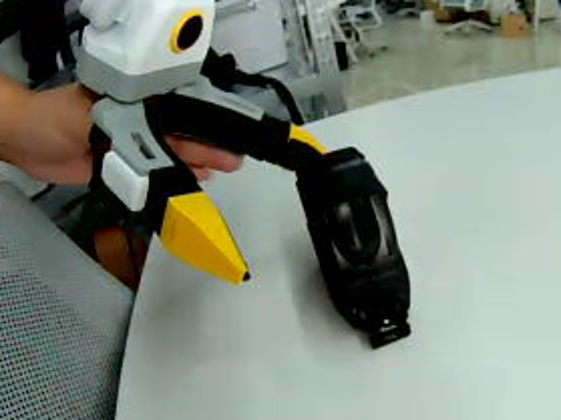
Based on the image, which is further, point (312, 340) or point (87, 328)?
point (87, 328)

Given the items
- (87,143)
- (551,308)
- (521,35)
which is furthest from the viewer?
(521,35)

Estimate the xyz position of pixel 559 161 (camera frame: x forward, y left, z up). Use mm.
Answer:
(330, -254, 49)

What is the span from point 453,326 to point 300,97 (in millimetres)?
897

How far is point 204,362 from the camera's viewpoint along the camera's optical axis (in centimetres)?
26.4

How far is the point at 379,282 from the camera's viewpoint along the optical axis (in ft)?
0.742

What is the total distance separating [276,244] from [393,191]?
112 millimetres

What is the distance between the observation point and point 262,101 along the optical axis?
1044 millimetres

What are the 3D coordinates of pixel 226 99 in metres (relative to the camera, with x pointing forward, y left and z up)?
(0.299, 0.042, 0.078)

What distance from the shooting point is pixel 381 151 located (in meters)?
0.441

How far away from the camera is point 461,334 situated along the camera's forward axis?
21.4 centimetres

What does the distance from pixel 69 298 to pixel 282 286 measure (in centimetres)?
17.8

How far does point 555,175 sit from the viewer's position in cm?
31.4

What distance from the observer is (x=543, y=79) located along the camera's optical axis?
20.89 inches

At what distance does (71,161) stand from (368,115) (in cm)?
40.0

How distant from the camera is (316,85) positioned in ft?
3.342

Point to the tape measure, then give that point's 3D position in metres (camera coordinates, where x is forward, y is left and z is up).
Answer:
(352, 238), at (0.222, -0.038, -0.015)

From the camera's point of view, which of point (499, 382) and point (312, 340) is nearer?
point (499, 382)
